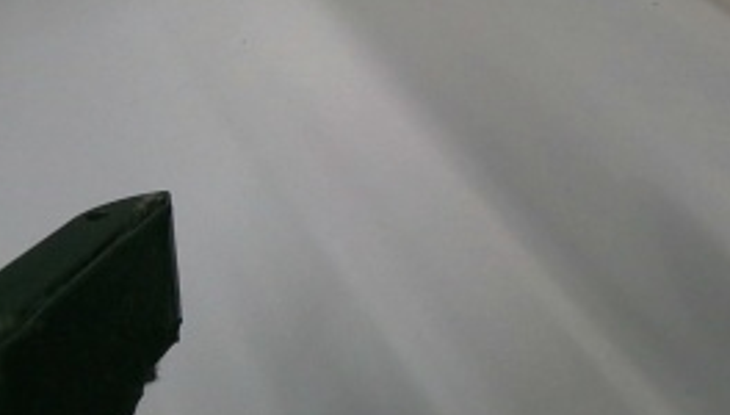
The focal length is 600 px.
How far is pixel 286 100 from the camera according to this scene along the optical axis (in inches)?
6.98

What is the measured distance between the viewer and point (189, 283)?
0.490 feet

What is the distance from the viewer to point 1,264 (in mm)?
158

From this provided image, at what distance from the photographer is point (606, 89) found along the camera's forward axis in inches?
6.52

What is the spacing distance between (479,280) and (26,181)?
0.418 ft

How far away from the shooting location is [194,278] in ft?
0.49

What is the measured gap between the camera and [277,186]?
162mm

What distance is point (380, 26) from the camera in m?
0.19

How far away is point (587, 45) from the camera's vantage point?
6.90 inches

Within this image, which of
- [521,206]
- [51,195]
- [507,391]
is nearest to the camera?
[507,391]

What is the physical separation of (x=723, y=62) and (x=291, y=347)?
144mm

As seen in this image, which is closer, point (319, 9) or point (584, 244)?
point (584, 244)

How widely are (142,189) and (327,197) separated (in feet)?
0.17

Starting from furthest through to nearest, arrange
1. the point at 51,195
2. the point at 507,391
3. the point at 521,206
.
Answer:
1. the point at 51,195
2. the point at 521,206
3. the point at 507,391

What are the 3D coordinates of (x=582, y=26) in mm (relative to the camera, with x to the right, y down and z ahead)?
(68, -57, 180)

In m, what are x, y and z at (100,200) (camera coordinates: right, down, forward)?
(-0.070, -0.002, 0.166)

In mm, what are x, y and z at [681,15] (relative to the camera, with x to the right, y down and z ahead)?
(99, -60, 177)

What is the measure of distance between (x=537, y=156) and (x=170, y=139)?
103 millimetres

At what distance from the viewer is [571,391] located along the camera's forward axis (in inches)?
4.91

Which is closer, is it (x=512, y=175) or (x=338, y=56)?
(x=512, y=175)

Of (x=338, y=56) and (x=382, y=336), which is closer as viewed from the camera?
(x=382, y=336)

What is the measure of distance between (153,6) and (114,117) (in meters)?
0.05

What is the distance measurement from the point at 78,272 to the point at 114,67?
0.473 feet
